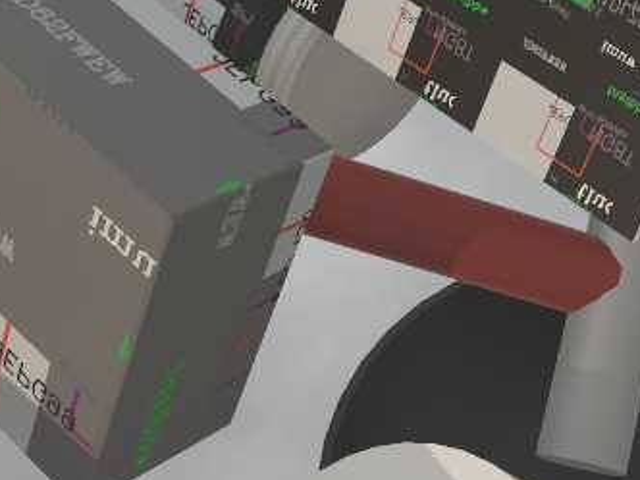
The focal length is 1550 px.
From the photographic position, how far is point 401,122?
55.3cm

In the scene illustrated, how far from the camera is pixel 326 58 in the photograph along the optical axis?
48.9cm

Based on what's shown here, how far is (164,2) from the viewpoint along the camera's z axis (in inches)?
19.96

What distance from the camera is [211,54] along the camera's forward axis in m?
0.388

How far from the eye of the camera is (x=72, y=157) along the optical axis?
1.160ft

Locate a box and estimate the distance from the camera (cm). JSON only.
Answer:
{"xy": [12, 143], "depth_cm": 36.7}

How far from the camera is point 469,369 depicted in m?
0.485

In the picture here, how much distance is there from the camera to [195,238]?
35.0 cm
